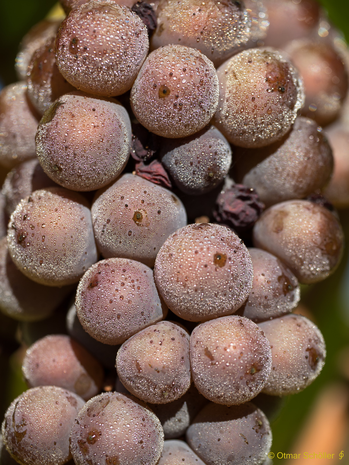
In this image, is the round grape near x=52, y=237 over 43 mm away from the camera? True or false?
True
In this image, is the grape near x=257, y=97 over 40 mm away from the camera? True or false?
True
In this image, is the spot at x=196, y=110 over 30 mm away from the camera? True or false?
True
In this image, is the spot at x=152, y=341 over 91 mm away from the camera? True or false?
False
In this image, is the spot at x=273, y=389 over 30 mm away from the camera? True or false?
True
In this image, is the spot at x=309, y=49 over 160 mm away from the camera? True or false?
False
